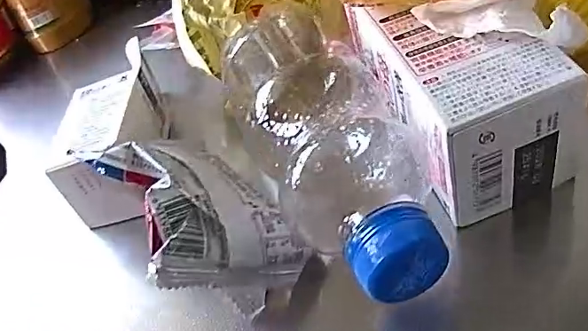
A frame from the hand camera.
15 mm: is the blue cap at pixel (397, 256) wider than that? yes
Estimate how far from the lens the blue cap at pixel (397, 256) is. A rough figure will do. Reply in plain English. I'd estimate 162 mm.
